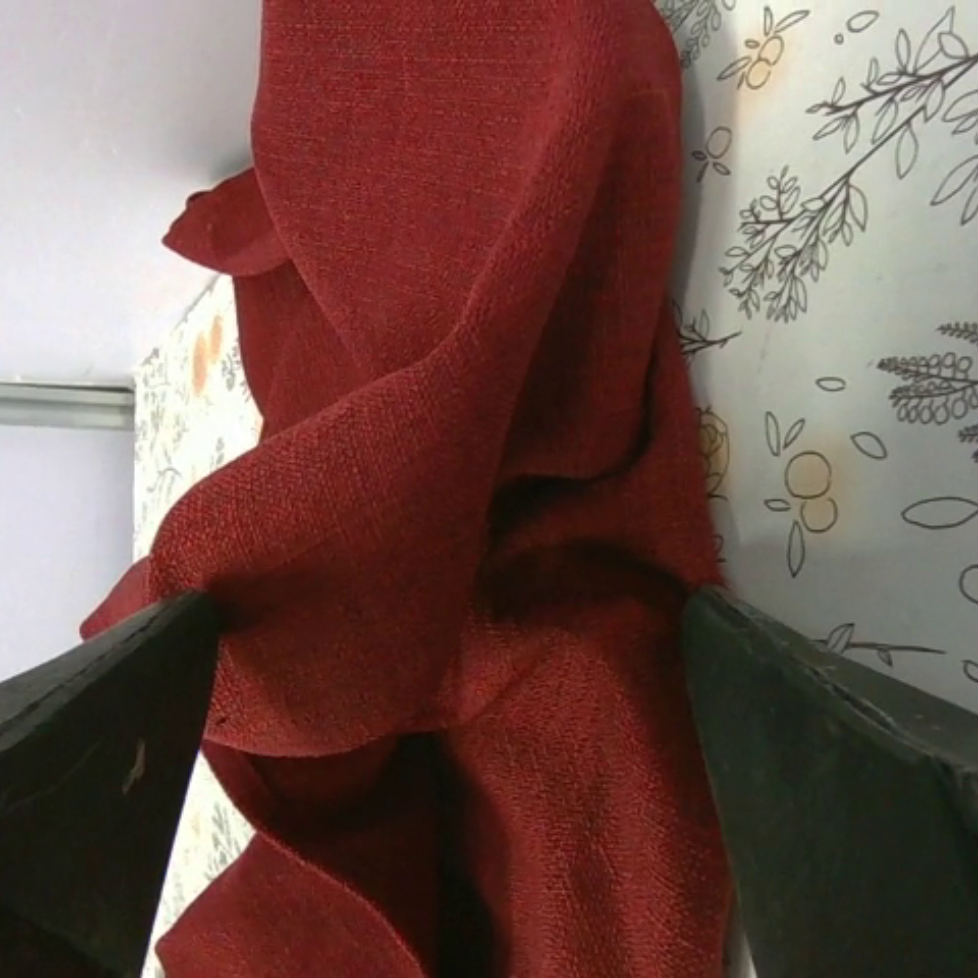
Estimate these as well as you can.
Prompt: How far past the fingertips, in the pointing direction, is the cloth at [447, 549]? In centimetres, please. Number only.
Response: 0.5

